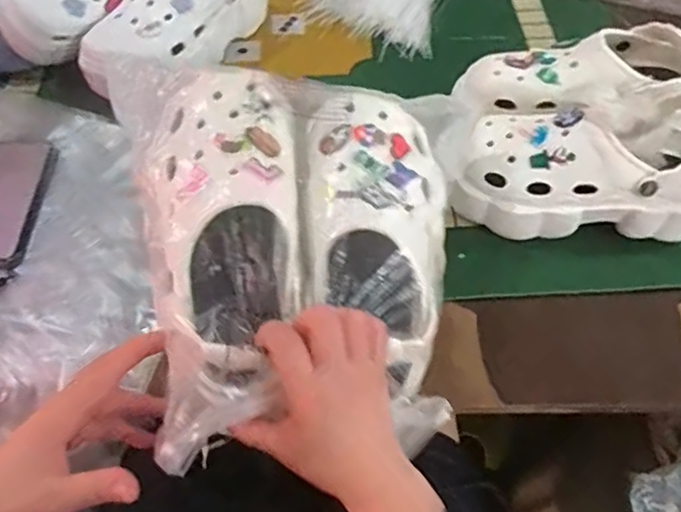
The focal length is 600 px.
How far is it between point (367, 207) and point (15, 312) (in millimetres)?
353

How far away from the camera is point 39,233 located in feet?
2.037

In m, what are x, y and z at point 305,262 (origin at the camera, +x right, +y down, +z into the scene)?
(-0.025, 0.005, 0.434)

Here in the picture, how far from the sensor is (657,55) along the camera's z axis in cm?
67.4

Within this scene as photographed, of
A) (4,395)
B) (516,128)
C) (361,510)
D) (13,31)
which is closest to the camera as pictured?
(361,510)

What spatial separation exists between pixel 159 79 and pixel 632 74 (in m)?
0.466

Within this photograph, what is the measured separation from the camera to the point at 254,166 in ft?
1.453

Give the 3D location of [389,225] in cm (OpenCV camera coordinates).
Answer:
(3.6, -2.2, 44.2)

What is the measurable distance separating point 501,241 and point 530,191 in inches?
2.54

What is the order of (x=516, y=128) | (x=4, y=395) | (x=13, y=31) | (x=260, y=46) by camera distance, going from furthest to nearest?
(x=260, y=46), (x=13, y=31), (x=516, y=128), (x=4, y=395)

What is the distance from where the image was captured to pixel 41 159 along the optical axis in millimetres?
670

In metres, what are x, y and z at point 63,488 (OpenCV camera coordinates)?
(-0.169, 0.142, 0.371)

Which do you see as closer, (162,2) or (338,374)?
(338,374)

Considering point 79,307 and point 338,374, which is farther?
point 79,307

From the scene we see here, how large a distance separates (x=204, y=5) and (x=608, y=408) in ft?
1.978

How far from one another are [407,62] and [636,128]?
0.315 m

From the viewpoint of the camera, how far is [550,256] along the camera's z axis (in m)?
0.606

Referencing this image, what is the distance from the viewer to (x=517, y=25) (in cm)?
81.9

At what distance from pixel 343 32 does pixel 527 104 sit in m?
0.284

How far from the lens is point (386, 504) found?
0.382m

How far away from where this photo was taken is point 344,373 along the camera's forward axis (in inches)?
15.40

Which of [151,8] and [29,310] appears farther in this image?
[151,8]

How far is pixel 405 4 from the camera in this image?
81.3cm
